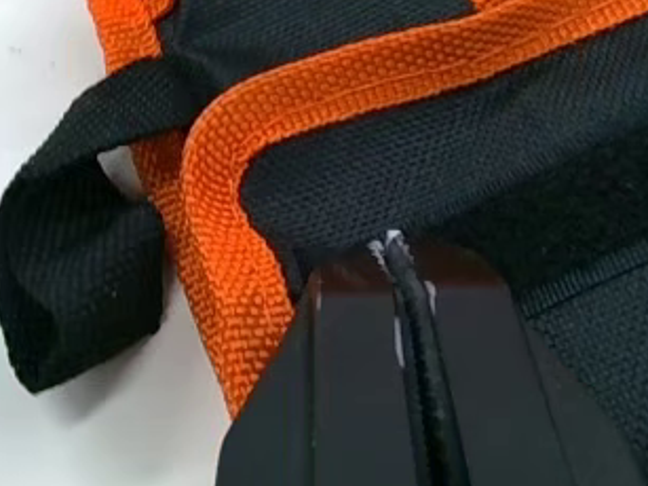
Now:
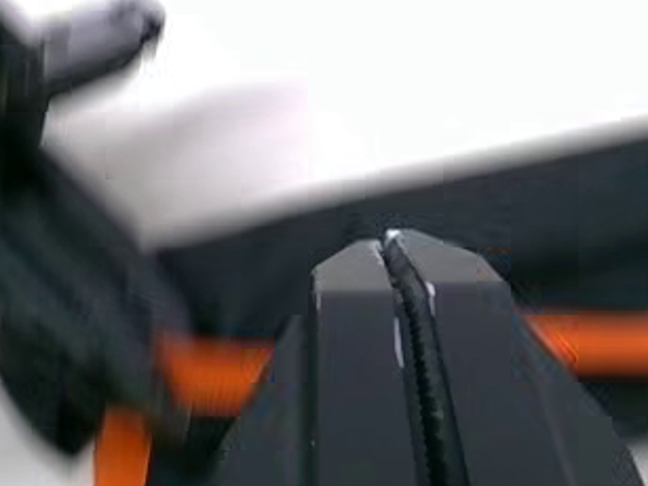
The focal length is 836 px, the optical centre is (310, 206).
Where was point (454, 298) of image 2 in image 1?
on the gripper
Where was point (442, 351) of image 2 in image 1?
on the gripper
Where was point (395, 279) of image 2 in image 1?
on the gripper
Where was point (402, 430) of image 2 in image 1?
on the gripper
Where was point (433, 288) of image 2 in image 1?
on the gripper
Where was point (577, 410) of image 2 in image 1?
on the gripper
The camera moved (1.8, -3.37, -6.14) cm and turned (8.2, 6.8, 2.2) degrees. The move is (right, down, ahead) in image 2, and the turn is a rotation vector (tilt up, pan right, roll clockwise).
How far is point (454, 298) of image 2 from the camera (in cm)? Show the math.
Same point in image 1: it moves with the camera, so can't triangulate
Depth ≈ 7.4 cm
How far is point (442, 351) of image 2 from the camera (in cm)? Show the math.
Same point in image 1: it moves with the camera, so can't triangulate
Depth ≈ 6.8 cm
